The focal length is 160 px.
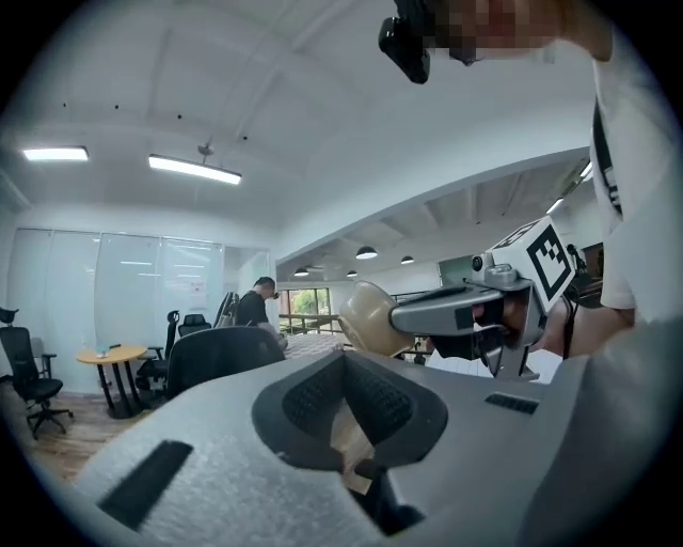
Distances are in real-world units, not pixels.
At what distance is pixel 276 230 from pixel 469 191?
510.0 centimetres

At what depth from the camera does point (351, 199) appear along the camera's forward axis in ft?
6.647

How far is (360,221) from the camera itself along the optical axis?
6.497ft

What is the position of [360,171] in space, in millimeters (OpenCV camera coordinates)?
(253, -1339, 1942)

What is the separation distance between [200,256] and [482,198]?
7025 mm

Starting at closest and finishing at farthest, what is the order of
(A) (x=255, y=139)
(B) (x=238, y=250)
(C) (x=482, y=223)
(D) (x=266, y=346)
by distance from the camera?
(D) (x=266, y=346), (A) (x=255, y=139), (B) (x=238, y=250), (C) (x=482, y=223)

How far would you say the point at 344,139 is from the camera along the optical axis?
2.120 metres

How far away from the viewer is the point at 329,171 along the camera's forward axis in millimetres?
2325

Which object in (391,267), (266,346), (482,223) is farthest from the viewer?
(391,267)

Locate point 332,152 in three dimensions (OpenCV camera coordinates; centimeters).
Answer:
(-14.4, -195.8, 228.4)

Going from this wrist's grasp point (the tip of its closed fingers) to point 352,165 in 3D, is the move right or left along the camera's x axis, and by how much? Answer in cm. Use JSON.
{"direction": "right", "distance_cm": 15.4}

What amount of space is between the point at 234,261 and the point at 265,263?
0.625m

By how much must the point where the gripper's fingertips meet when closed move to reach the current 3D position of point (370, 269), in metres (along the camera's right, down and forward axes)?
(1.439, -0.137, 7.656)

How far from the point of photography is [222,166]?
207.3 centimetres

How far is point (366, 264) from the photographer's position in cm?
784.6

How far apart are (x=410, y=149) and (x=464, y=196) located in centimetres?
362.8

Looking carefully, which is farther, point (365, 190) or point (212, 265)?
point (212, 265)

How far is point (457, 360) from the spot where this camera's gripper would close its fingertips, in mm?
1169

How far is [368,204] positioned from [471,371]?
1.860 m

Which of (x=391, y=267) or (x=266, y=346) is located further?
(x=391, y=267)

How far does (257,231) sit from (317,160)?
177.9 centimetres

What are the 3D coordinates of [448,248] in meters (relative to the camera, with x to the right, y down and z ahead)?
(4.309, -0.926, 5.720)

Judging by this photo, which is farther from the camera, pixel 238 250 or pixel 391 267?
pixel 391 267

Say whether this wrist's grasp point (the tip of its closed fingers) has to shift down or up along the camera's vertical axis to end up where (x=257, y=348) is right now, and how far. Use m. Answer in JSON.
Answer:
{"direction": "down", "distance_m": 0.189}

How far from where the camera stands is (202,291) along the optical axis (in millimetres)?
2111

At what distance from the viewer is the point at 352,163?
2025mm

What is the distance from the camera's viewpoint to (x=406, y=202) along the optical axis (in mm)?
1593
